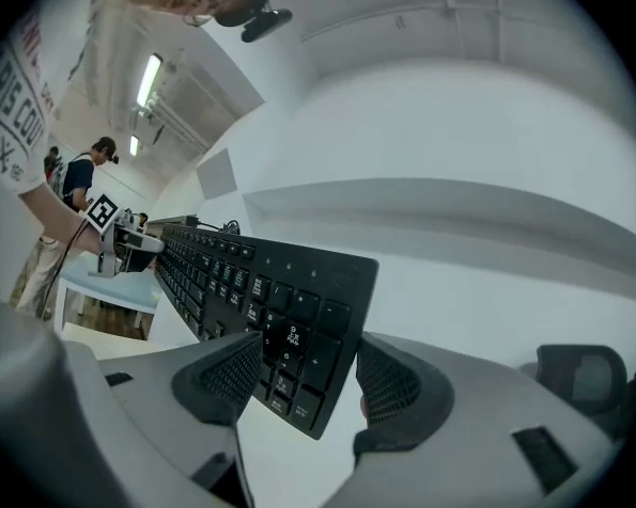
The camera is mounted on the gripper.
From where this photo was taken, how far away is the spot at pixel (249, 259)?
Answer: I'd estimate 0.102 meters.
How much distance separates the camera from the spot at pixel (376, 191)?
Answer: Depth: 0.446 meters.
What depth does the camera see the spot at pixel (281, 327) at?
Answer: The camera is 0.091 meters from the spot at pixel (281, 327).
Estimate how far from the lens the spot at pixel (344, 266) is.
Answer: The camera is 0.082 meters from the spot at pixel (344, 266).
